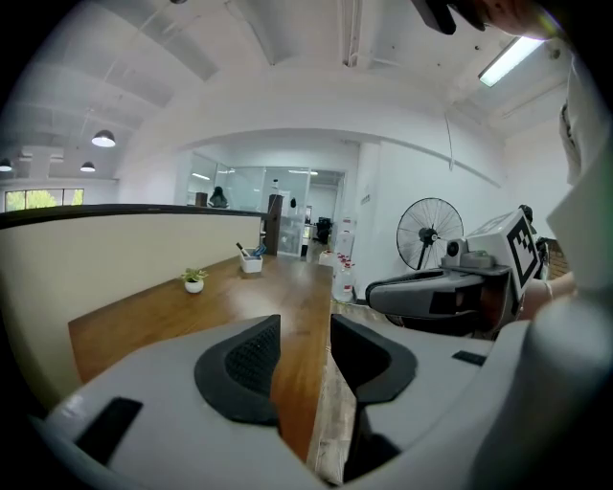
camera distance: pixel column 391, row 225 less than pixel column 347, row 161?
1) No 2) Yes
2
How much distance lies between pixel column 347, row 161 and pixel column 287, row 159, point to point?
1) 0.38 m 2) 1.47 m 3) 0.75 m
2
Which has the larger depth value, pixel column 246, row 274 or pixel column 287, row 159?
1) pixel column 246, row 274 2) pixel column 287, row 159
2
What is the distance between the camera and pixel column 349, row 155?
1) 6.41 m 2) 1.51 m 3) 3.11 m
3
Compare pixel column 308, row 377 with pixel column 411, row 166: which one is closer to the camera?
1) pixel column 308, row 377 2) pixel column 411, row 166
1
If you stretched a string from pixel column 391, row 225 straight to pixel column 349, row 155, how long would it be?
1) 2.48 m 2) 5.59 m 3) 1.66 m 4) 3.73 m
1
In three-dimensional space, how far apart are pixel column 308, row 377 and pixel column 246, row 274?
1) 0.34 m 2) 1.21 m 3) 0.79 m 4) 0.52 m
4
